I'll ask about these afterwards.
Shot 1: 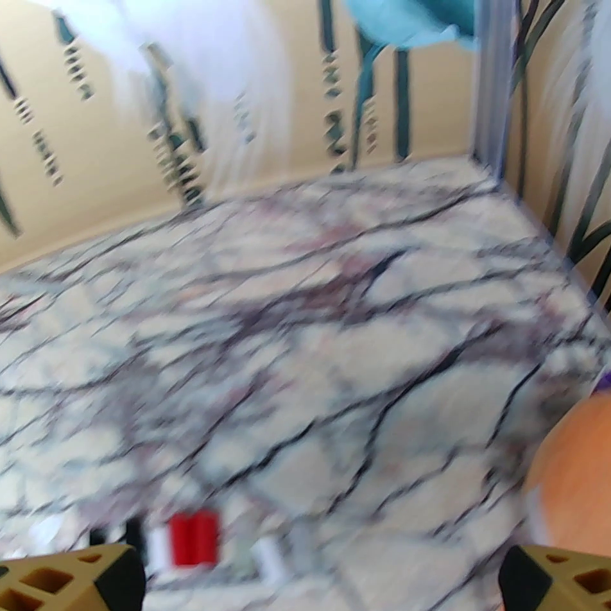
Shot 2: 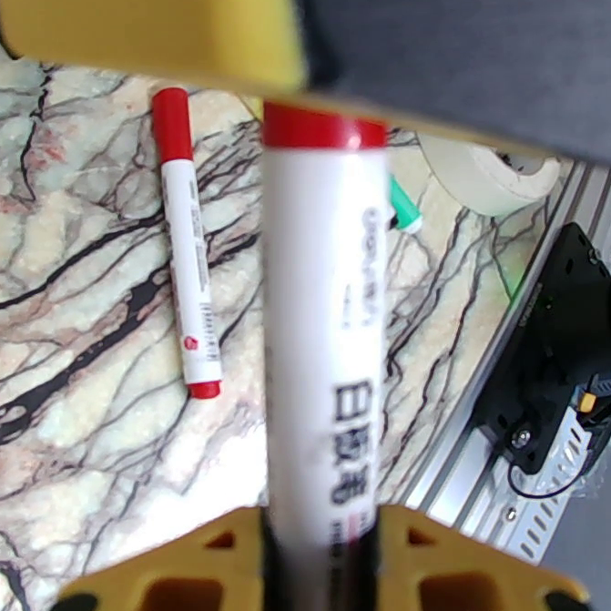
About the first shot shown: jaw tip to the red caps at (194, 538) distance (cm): 20.4
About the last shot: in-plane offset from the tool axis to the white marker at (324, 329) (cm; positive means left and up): -0.5, 4.1
